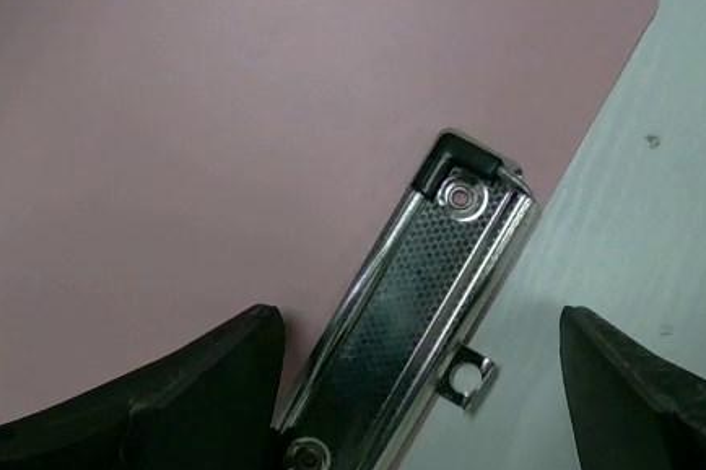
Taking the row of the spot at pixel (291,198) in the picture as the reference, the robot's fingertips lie below it.
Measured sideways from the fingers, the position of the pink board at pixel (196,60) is 5cm to the left.
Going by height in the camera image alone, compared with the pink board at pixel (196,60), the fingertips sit lower.
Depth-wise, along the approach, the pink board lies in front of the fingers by 5cm.
